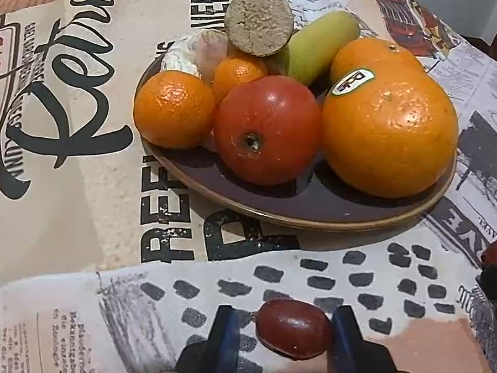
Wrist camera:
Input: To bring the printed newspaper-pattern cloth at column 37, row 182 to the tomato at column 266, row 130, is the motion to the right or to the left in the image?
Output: Right
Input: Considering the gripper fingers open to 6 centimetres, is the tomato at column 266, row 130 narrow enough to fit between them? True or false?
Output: True
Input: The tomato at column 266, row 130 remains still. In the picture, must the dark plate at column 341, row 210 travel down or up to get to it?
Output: Up
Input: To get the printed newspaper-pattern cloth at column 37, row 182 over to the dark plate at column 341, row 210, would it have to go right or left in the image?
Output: Right
